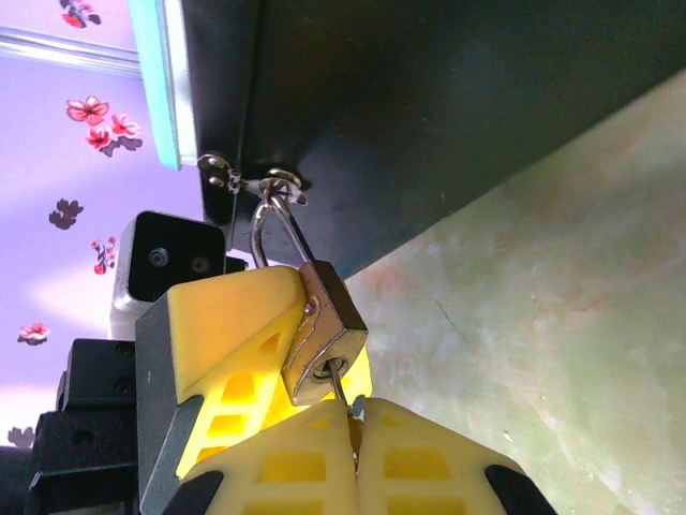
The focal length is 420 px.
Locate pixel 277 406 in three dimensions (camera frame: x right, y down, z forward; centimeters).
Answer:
(-2.0, 4.3, 12.0)

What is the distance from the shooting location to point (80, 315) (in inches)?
28.25

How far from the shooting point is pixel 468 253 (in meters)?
0.199

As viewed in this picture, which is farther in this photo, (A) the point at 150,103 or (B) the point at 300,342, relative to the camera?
(A) the point at 150,103

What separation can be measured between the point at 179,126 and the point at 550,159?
0.317 m

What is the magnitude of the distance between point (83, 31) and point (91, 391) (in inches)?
32.81

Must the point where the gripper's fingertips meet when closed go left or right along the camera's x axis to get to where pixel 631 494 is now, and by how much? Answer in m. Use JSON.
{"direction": "right", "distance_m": 0.076}

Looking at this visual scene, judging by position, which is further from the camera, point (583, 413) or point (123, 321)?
point (123, 321)

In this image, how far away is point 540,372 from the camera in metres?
0.149

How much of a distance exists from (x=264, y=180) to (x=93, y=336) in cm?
72.5

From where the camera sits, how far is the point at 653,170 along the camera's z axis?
0.114m

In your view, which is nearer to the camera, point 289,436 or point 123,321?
point 289,436

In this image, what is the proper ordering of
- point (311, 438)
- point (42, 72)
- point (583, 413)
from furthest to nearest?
point (42, 72), point (583, 413), point (311, 438)

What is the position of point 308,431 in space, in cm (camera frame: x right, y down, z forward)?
(-0.7, 3.2, 7.6)

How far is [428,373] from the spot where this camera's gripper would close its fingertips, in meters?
0.147

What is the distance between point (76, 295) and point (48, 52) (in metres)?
0.447

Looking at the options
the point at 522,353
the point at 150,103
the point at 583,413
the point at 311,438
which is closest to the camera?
the point at 311,438

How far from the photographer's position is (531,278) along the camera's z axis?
6.20 inches

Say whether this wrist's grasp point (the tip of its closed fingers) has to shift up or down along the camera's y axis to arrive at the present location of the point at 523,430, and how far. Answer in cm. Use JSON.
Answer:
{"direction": "down", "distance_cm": 2.8}

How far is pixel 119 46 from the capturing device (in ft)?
2.512

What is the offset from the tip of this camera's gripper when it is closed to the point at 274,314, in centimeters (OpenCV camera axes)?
(-1.9, -2.2, 1.0)

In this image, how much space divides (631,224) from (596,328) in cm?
3.3

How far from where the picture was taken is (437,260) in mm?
229

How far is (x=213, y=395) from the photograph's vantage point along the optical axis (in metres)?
0.101

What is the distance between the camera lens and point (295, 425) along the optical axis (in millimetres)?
78

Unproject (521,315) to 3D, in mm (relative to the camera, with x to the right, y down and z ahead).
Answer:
(68, 22, 161)

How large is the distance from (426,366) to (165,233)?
0.496 feet
